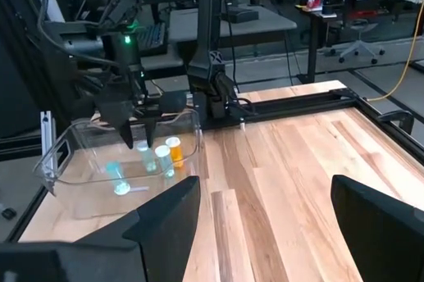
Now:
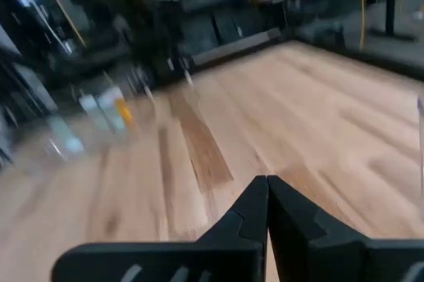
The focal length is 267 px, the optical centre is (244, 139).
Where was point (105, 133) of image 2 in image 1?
[154, 176]
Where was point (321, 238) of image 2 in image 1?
on the gripper
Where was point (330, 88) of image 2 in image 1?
hidden
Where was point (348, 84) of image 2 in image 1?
[418, 203]
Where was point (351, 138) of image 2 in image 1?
out of view
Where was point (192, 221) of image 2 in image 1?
out of view
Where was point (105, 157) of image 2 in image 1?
hidden
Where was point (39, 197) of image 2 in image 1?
hidden
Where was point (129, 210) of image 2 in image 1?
out of view
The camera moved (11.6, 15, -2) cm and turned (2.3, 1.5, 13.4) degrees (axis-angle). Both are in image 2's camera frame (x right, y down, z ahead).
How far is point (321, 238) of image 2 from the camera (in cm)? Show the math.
In image 1: it moves with the camera, so can't triangulate
Depth by eye ≈ 5.8 cm
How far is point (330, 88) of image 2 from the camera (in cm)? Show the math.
In image 1: hidden, so can't triangulate
Depth by eye ≈ 46.2 cm
